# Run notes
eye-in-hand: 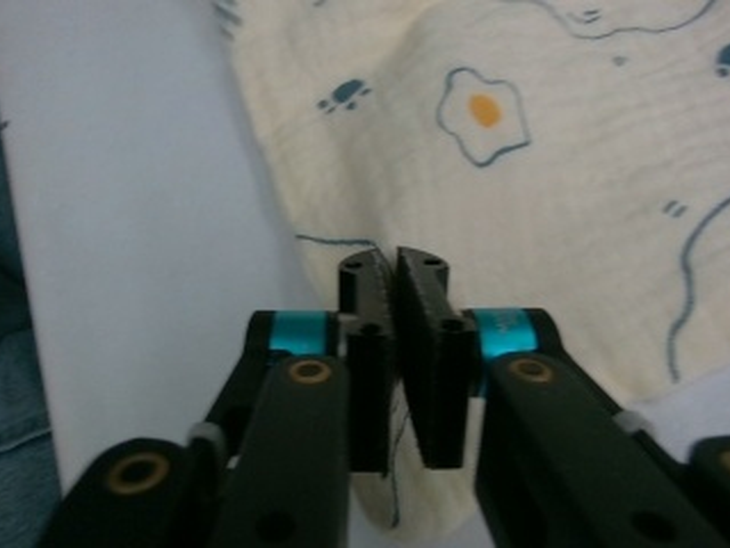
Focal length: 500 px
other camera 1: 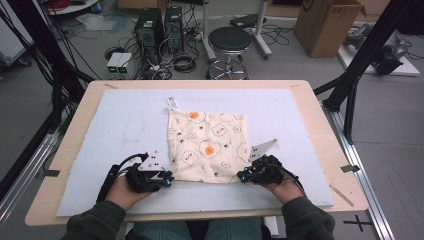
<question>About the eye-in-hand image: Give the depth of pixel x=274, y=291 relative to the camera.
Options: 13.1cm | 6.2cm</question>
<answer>13.1cm</answer>
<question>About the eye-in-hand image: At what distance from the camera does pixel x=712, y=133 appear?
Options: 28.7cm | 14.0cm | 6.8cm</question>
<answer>14.0cm</answer>
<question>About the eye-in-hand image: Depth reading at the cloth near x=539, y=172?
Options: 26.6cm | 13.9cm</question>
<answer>13.9cm</answer>
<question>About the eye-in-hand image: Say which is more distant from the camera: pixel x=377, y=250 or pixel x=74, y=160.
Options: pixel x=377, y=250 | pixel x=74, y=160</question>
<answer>pixel x=74, y=160</answer>
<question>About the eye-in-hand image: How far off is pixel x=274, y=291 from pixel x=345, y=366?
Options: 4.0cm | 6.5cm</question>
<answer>6.5cm</answer>
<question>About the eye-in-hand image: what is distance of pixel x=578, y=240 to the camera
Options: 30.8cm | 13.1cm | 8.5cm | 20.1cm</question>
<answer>13.1cm</answer>
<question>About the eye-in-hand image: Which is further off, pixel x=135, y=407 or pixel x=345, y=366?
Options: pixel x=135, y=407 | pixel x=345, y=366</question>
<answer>pixel x=135, y=407</answer>
